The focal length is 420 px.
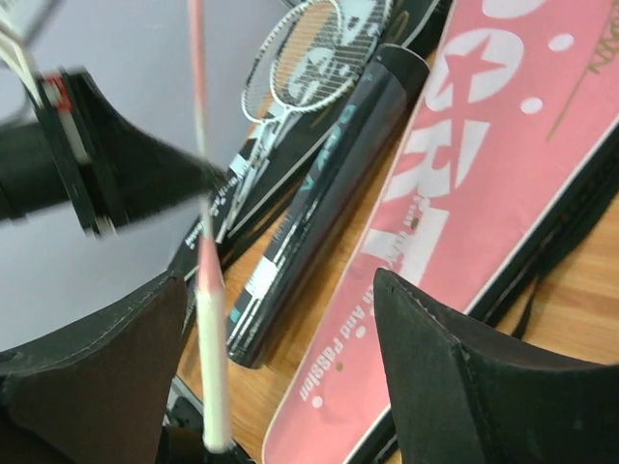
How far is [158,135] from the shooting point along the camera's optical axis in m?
0.709

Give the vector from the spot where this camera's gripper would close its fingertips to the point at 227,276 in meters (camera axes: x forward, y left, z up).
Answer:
(0.481, 0.109, -0.052)

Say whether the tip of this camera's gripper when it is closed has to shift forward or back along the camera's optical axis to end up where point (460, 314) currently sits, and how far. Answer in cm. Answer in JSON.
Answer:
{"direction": "back", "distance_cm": 4.6}

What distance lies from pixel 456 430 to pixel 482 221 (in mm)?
292

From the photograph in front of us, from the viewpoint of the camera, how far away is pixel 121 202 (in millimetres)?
250

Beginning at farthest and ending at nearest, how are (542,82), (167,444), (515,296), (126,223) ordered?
(167,444)
(542,82)
(515,296)
(126,223)

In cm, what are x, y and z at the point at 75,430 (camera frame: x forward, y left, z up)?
(6.6, 3.9, -3.3)

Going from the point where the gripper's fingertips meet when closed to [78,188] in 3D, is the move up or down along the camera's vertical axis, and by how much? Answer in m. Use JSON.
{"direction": "up", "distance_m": 0.042}

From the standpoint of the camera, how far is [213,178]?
0.292 m

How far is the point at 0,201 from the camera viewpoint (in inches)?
8.81

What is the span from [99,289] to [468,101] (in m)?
0.631

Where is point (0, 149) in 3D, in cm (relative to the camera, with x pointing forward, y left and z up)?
(22.1, 17.5, 4.7)

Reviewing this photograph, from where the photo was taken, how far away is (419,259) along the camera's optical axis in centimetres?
36.4

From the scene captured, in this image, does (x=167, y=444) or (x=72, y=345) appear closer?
(x=72, y=345)

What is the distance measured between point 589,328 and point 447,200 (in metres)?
0.138

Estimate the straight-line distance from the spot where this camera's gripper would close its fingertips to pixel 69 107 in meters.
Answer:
0.167

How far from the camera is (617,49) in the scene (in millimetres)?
335

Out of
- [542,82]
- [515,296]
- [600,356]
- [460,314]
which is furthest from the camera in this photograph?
[542,82]

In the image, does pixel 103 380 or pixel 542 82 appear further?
pixel 542 82

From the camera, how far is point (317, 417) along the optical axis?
0.382m

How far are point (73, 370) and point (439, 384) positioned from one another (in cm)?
6.8

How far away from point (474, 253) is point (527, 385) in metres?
0.301

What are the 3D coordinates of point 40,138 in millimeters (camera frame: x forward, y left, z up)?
(226, 155, 54)

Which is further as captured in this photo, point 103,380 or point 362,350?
point 362,350

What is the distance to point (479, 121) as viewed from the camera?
383 mm

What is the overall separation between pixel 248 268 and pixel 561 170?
0.406 meters

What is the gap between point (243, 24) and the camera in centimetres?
77.6
